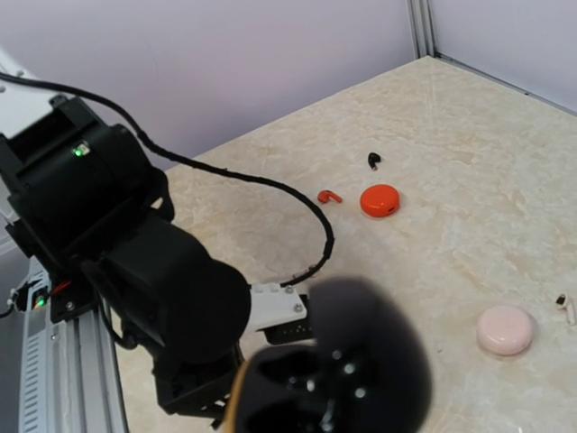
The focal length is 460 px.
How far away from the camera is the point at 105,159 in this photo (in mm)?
257

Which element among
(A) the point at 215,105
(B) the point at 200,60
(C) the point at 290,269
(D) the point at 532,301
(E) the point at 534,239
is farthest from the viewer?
(A) the point at 215,105

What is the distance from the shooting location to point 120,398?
45.2cm

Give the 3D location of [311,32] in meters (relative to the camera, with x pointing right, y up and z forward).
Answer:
(0.052, 0.347, 0.834)

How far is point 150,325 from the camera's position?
23.6cm

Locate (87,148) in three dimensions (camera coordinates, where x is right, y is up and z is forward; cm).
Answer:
(-11.4, 4.0, 25.4)

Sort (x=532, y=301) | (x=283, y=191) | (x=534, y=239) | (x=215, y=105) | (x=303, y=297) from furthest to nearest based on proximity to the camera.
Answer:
(x=215, y=105)
(x=283, y=191)
(x=534, y=239)
(x=532, y=301)
(x=303, y=297)

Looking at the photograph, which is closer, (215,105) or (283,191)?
(283,191)

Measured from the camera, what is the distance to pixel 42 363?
51.6 cm

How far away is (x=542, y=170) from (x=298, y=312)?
0.395m

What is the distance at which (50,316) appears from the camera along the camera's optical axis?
1.875 ft

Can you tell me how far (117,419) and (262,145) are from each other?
0.497 metres

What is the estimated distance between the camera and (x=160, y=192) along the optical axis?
29.4 cm

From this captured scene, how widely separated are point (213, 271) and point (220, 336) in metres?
0.039

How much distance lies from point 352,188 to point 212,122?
35.5 centimetres

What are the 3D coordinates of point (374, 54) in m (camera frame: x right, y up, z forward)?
(0.187, 0.334, 0.909)

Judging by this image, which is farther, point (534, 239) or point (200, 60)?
point (200, 60)

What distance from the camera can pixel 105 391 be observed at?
1.520 feet

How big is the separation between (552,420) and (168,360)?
0.990 ft

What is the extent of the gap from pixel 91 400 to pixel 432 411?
348 millimetres

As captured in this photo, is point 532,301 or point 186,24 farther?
point 186,24

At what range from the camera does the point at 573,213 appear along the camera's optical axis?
0.469 m

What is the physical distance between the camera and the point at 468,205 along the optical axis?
0.529 meters
